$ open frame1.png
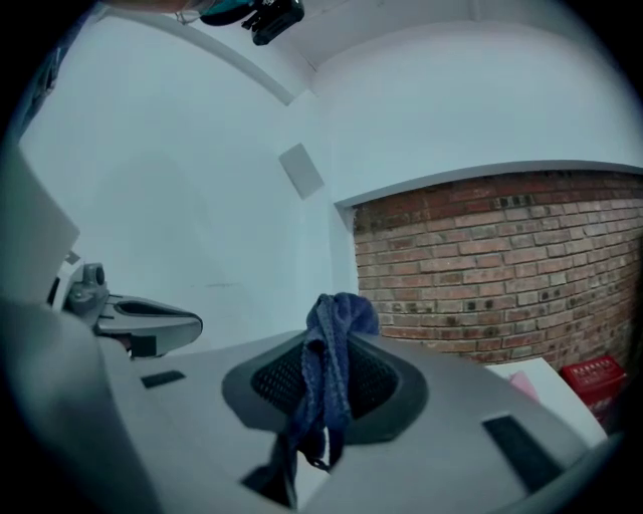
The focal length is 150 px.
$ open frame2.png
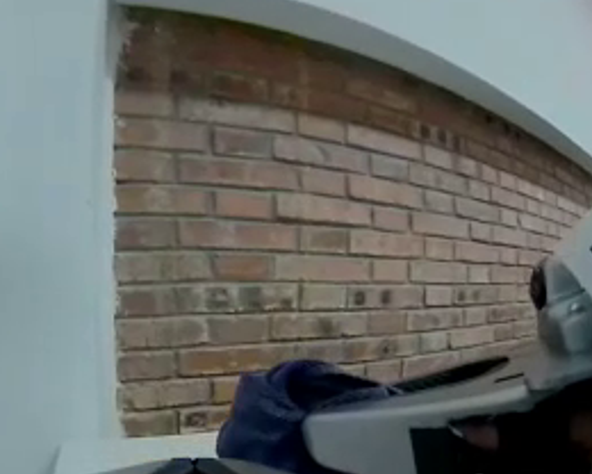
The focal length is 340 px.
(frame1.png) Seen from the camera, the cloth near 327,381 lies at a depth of 8.1 cm.
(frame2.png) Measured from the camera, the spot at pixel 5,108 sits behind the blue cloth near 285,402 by 14.1 cm.
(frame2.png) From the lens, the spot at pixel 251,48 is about 68.1 cm away.
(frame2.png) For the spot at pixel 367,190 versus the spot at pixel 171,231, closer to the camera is the spot at pixel 171,231.
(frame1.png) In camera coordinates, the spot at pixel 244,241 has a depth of 48.2 cm.
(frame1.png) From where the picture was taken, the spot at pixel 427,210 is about 59.7 cm away.
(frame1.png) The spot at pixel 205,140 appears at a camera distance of 35.8 cm.
